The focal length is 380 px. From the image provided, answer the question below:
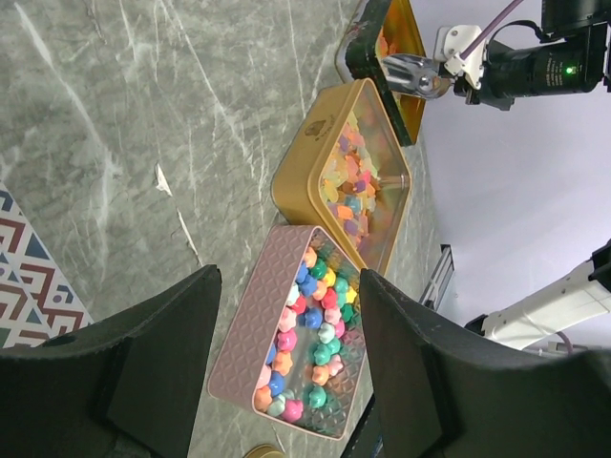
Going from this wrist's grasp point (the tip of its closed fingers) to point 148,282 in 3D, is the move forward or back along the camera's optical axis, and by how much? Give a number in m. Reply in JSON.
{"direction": "forward", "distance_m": 0.117}

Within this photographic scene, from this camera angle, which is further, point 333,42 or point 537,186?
point 537,186

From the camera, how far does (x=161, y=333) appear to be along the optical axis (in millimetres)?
89

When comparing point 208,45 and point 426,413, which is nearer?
point 426,413

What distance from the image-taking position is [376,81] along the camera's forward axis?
1.474 ft

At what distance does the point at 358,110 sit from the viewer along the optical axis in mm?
475

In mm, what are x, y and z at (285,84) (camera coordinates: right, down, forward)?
(-19, -155, 393)

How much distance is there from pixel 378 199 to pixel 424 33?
15.44 inches

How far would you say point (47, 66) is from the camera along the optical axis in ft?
0.701

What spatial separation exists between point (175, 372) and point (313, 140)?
0.317m

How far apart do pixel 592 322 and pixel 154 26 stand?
954 millimetres

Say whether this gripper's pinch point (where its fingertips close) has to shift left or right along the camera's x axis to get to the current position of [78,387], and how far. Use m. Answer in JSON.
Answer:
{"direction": "left", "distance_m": 0.029}

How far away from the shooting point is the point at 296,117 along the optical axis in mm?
407

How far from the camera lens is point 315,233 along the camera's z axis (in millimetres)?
372

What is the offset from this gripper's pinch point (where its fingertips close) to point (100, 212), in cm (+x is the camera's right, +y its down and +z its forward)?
(-12.5, -3.0, 8.9)

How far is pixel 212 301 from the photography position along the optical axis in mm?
137

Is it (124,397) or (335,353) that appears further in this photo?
(335,353)

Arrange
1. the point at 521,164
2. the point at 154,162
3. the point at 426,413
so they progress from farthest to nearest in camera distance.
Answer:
the point at 521,164 > the point at 154,162 > the point at 426,413

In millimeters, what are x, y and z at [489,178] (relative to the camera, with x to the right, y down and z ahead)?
(389, -110, 781)

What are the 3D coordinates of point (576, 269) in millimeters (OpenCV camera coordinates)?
(380, 53, 516)

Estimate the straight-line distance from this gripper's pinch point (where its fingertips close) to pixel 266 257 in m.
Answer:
0.206

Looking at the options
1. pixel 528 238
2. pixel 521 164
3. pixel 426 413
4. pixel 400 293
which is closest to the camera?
pixel 426 413

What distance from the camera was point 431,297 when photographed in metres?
0.785

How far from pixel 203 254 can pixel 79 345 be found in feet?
0.791

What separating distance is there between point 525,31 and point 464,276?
544mm

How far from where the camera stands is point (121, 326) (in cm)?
8.4

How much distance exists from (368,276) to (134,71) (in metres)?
0.226
